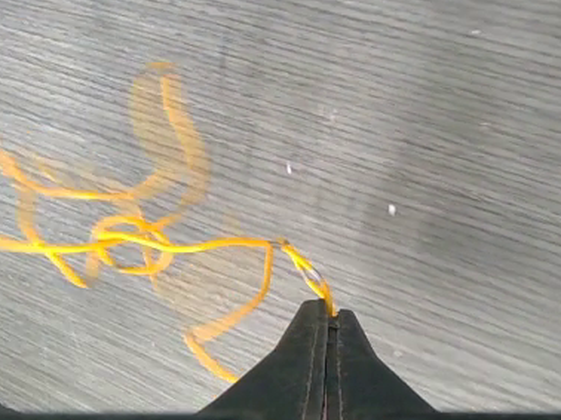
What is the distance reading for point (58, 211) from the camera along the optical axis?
23.7cm

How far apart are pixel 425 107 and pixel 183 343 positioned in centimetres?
13.3

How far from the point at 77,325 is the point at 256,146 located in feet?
0.416

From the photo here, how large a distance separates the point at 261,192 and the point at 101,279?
0.088 meters

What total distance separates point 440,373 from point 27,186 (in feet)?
0.568

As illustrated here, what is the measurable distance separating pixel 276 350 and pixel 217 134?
0.097m

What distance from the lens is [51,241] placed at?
0.245 m

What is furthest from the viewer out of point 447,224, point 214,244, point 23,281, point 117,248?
point 23,281

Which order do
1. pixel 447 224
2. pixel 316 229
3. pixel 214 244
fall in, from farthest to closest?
pixel 214 244 > pixel 316 229 > pixel 447 224

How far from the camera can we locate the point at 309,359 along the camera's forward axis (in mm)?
104

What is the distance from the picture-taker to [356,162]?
171 millimetres

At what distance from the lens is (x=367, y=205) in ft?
0.571

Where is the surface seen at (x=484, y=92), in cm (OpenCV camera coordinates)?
(5.3, -3.0, 14.8)

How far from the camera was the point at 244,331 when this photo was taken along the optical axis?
0.213 m

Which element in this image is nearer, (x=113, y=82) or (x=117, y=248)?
(x=113, y=82)

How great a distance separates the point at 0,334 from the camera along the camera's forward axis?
11.17 inches

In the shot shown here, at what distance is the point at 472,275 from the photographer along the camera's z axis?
0.165m

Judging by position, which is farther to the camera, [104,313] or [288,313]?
[104,313]

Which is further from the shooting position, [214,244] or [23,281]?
[23,281]

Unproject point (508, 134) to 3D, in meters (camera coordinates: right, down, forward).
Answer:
(0.060, -0.020, 0.148)

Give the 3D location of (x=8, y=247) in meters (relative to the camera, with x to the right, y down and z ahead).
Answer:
(-0.116, 0.016, 0.259)

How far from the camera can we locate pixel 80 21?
0.661 feet

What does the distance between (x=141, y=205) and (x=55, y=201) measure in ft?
0.138
